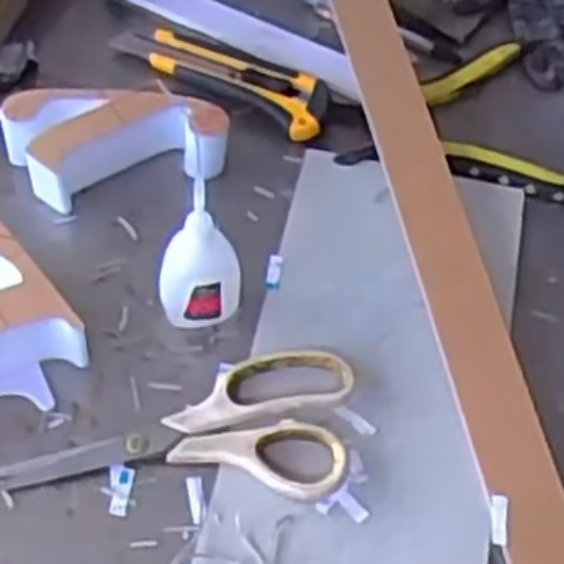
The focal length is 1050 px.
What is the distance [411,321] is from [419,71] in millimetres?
210

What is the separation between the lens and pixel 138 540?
0.52 m

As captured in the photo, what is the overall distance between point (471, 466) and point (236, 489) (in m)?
0.12

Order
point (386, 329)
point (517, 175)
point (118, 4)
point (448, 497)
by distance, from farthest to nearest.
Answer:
point (118, 4), point (517, 175), point (386, 329), point (448, 497)

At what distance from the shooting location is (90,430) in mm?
554

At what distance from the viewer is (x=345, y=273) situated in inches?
24.66

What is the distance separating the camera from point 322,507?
534 mm

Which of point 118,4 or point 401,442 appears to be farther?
point 118,4

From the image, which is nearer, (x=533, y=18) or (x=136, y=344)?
(x=136, y=344)

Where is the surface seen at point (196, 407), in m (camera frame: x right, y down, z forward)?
(-0.045, 0.067, 0.557)

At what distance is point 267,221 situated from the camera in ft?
2.11

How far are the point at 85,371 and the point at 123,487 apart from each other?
7.2cm

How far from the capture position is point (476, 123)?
27.47 inches

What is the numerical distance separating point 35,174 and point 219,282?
5.96 inches

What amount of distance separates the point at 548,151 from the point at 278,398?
260 mm

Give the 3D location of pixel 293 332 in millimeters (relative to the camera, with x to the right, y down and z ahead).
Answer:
(6, 29, 597)

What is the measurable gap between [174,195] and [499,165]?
205mm

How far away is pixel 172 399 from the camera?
0.57 meters

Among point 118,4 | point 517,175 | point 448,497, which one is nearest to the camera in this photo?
point 448,497

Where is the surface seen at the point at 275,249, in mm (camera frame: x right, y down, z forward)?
(-4, -20, 631)

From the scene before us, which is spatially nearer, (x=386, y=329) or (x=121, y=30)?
(x=386, y=329)

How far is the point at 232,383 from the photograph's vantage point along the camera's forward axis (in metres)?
0.57

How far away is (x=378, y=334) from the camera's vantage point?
59.9cm
